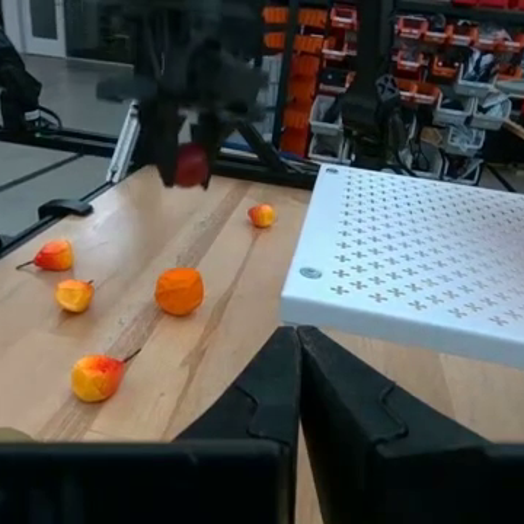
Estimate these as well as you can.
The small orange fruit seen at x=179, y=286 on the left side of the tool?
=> Yes
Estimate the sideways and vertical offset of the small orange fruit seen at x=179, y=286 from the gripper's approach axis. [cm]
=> 6.9 cm to the left; 10.0 cm down
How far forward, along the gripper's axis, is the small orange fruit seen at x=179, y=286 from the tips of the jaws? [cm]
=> 26.7 cm
